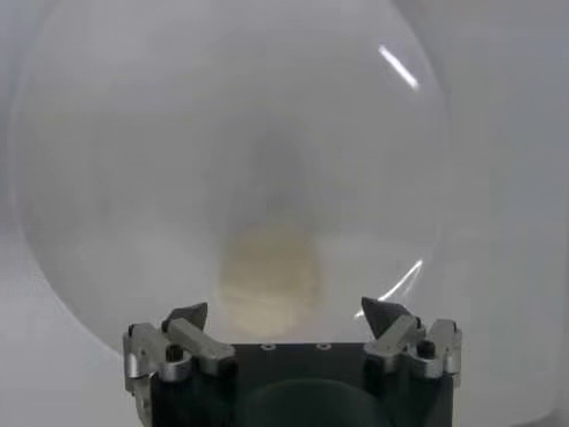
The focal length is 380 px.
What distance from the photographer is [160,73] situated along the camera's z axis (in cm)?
26.0

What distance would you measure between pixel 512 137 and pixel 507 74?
0.182ft

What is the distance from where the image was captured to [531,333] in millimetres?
384

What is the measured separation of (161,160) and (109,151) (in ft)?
0.114

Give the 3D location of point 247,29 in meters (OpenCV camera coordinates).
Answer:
(-0.027, -0.130, 0.272)

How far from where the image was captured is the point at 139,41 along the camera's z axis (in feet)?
0.820

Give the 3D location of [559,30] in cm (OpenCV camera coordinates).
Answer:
(24.9, -16.6, 35.7)

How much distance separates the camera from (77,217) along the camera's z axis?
24.9 cm

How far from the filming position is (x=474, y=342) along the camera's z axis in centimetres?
36.6

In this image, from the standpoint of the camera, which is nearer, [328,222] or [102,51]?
[102,51]

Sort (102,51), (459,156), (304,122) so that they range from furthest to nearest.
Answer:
(459,156) → (304,122) → (102,51)

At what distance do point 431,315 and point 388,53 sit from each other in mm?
224

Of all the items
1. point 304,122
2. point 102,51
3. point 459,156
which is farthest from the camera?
point 459,156

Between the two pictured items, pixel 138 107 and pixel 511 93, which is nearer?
pixel 138 107

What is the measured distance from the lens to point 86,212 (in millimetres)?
252

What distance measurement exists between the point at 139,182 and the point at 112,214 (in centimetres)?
2.8

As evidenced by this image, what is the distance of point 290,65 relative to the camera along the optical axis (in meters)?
0.285

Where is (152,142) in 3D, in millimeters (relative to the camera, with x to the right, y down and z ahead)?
(-92, -50, 264)

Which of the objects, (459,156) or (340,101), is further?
(459,156)

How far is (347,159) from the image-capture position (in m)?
0.305

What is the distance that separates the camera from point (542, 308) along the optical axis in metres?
0.385

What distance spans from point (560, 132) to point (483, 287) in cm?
16.3

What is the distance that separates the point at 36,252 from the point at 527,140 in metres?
0.414
